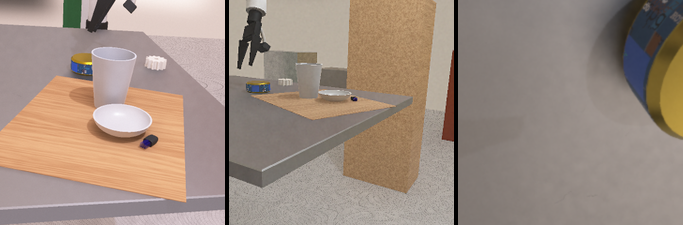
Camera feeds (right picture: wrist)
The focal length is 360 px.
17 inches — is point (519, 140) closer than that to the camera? yes
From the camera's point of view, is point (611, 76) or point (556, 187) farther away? point (556, 187)
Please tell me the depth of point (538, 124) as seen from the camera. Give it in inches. 8 inches
